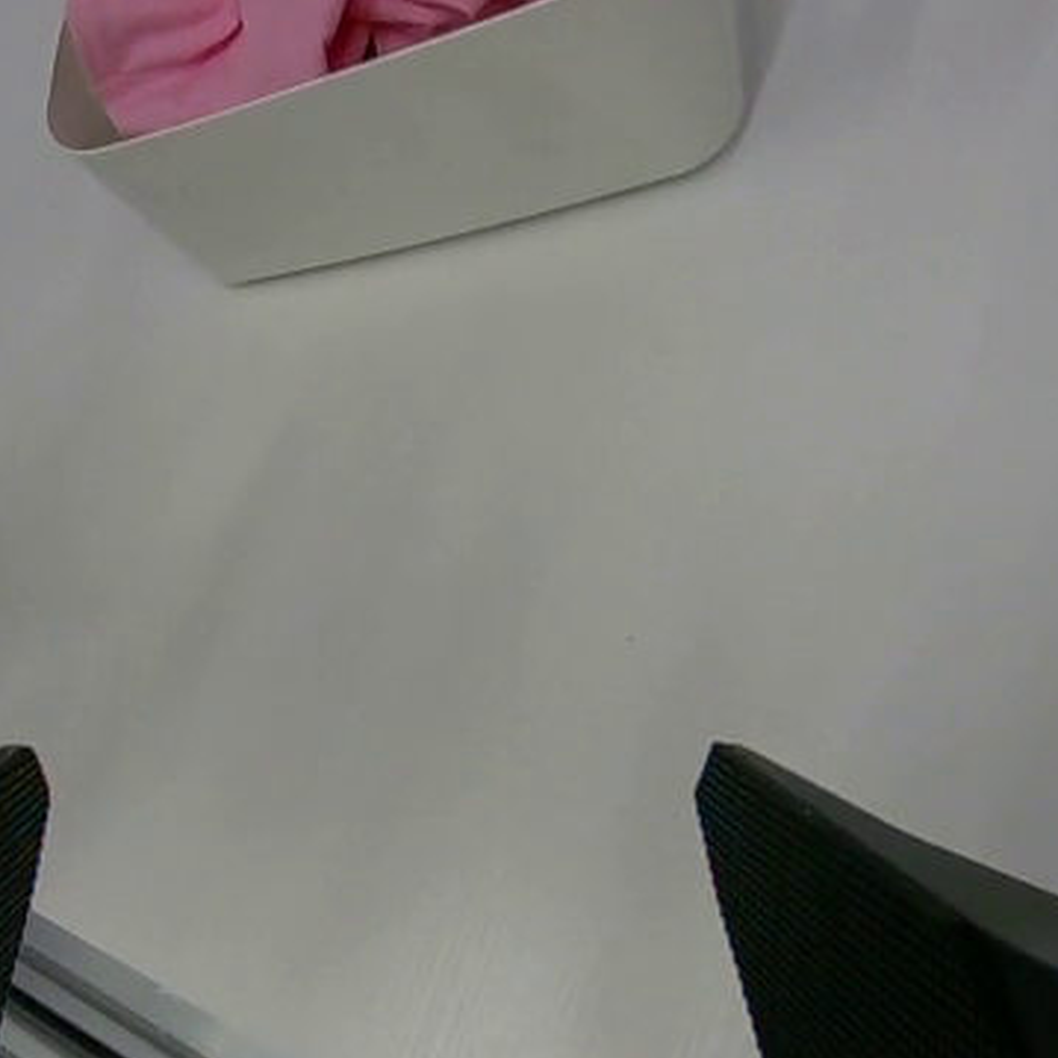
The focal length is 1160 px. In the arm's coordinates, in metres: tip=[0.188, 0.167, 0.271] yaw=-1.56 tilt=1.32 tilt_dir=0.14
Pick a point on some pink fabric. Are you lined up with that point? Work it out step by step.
Pink fabric: at (210, 7)
Spot straight below the gripper: (753, 984)
Offset right in the image ≈ -0.135 m
Offset up in the image ≈ 0.368 m
Image right, in the arm's axes = (cos(yaw), sin(yaw)) = (cos(-1.56), sin(-1.56)) = (0.011, -1.000)
Image up, in the arm's axes = (-sin(yaw), cos(yaw)) = (1.000, 0.011)
Move = offset right * image right + offset up * image up = -0.135 * (0.011, -1.000) + 0.368 * (1.000, 0.011) = (0.367, 0.139) m
New position = tip + move = (0.188, 0.167) + (0.367, 0.139) = (0.555, 0.306) m
Distance to move = sqrt(0.367^2 + 0.139^2) = 0.392 m
Lined up (within 0.02 m)? 0.392 >= 0.02, so no
